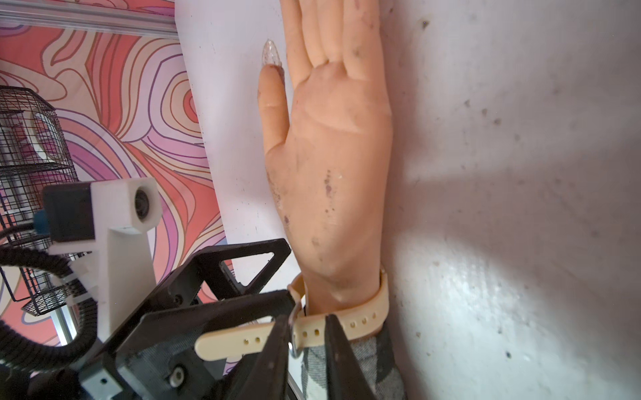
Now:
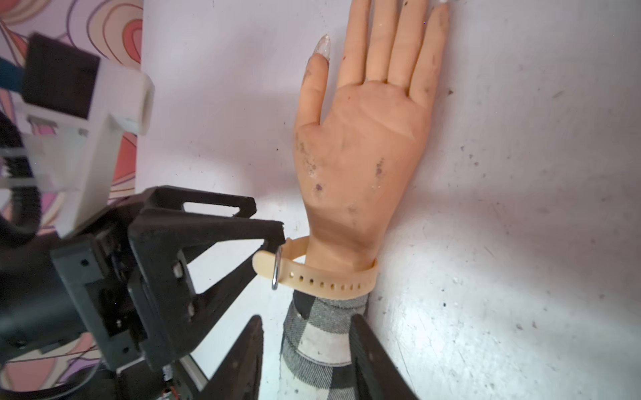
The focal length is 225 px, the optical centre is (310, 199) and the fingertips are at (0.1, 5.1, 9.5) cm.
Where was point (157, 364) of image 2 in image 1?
out of view
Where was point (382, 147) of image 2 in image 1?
[327, 155]
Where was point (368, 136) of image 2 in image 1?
[316, 143]
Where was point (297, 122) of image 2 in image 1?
[264, 150]
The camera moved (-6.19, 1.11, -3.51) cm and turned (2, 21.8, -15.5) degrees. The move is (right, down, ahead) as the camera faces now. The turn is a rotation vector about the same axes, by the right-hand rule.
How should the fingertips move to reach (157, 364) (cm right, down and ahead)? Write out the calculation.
In image 1: out of view, so can't triangulate
Depth ≈ 11.0 cm
Right of the camera ≈ -7.5 cm
Down from the camera ≈ 7.6 cm
From the fingertips = (right, down, depth) - fingertips = (-7.5, 7.6, 11.0) - (0.1, 5.1, 9.5) = (-7.6, 2.5, 1.5) cm
Between the fingers? no
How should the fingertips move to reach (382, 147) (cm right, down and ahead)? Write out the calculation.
In image 1: (327, 155)
Lens distortion: small
With the camera's turn undone = (327, 155) rotated by (-2, -21.8, 15.5) degrees = (251, 156)
Parallax in x = 251 - 382 = -131 px
Pixels from centre = 251 - 310 = -59 px
Depth = (focal length · move right - pixels from centre · move ahead) / parallax = (225 · (-6.19) - (-59) · (-3.51)) / (-131) = (-1392.75 - 207.09) / (-131) = -1599.84 / (-131) = 12.2 cm
Right of the camera = (x - centre x) · depth / focal length = (382 - 310) · 12.2 / 225 = 3.9 cm
Down from the camera = (y - centre y) · depth / focal length = (147 - 199) · 12.2 / 225 = -2.8 cm
From the fingertips = (right, down, depth) - fingertips = (3.9, -2.8, 12.2) - (0.1, 5.1, 9.5) = (3.8, -7.9, 2.7) cm
Between the fingers? no
